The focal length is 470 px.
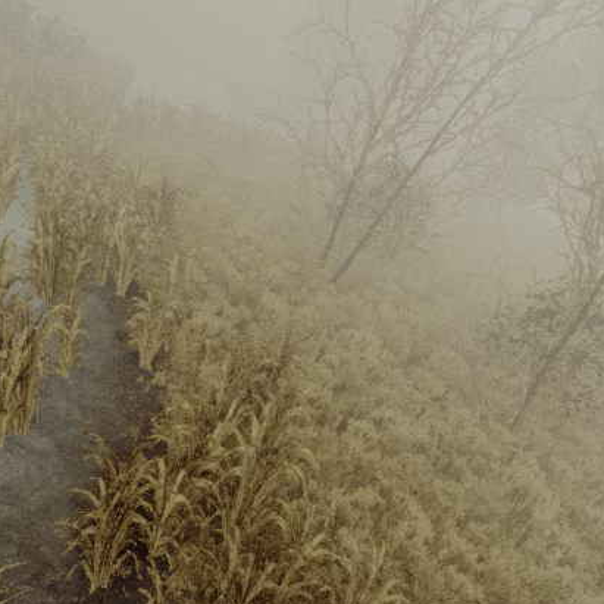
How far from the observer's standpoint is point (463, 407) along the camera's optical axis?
9.19m

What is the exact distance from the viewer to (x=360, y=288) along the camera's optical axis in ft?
41.9

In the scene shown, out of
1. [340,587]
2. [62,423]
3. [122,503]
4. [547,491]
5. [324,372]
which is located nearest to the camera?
[122,503]

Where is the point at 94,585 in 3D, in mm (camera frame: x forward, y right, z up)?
(4590, -1974, -2632)

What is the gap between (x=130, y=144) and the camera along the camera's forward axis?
1816 centimetres

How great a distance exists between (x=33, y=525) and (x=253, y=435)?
8.17 ft

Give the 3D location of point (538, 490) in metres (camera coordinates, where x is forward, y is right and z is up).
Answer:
(7.99, 3.54, -2.78)

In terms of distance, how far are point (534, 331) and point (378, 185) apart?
719cm

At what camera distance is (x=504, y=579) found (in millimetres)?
5936

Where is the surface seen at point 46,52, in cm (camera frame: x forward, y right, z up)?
(2180, -1327, 1297)

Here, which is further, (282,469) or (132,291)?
(132,291)

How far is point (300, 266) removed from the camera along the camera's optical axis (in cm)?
1198

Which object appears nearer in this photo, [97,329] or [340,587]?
[340,587]

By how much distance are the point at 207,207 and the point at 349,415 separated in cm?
774

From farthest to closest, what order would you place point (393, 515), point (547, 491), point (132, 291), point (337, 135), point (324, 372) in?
point (337, 135) → point (132, 291) → point (324, 372) → point (547, 491) → point (393, 515)

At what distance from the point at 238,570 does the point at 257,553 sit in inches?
8.3

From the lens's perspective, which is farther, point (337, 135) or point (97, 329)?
point (337, 135)

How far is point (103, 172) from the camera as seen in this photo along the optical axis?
13116 millimetres

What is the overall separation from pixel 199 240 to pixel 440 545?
794 centimetres

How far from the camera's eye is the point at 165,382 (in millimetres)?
7267

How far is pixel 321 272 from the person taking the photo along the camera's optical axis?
477 inches

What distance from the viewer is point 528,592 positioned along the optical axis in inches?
221
